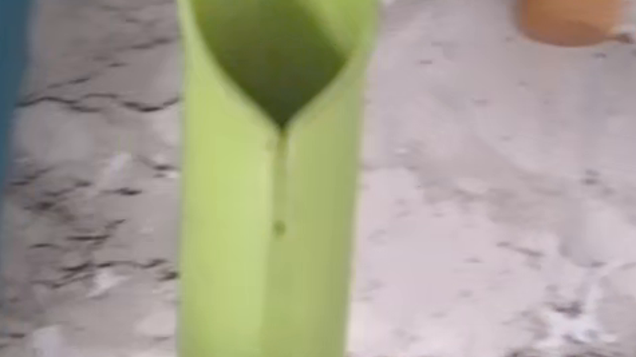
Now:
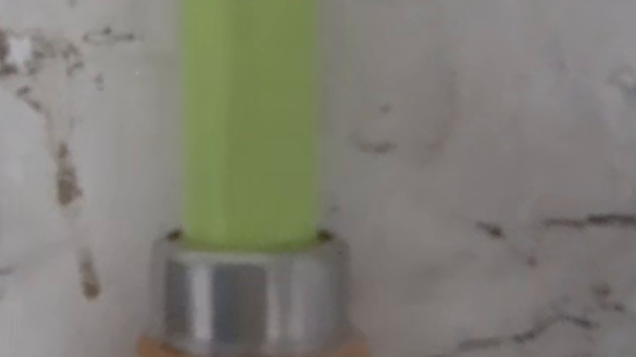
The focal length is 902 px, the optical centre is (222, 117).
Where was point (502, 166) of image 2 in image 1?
out of view
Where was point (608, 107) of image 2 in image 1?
out of view
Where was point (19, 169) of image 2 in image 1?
out of view
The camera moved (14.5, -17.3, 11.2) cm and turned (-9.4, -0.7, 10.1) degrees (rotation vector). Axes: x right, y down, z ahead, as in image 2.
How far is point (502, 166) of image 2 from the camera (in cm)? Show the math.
In image 1: out of view, so can't triangulate
Depth ~ 9.7 cm
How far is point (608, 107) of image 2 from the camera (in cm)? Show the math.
In image 1: out of view, so can't triangulate
Depth ~ 9.6 cm
